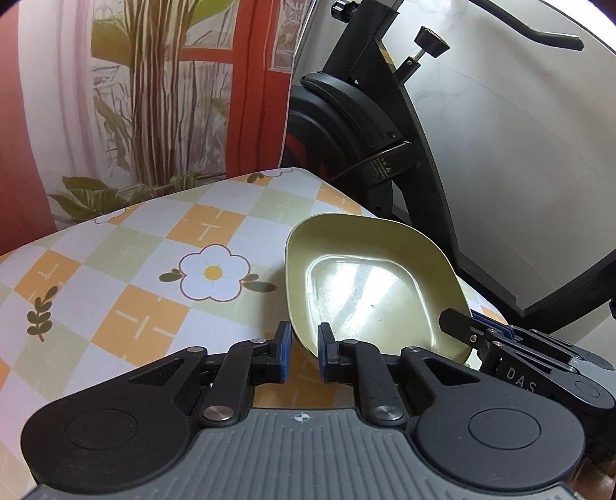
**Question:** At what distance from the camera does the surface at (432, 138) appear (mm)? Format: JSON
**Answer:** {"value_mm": 655}

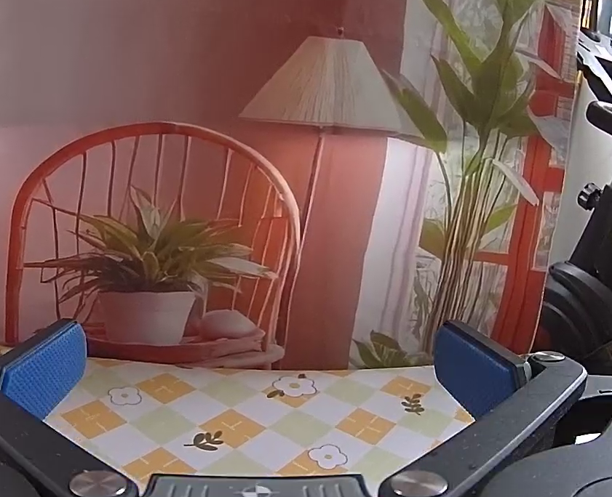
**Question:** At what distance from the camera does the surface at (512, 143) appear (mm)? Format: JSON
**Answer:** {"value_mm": 882}

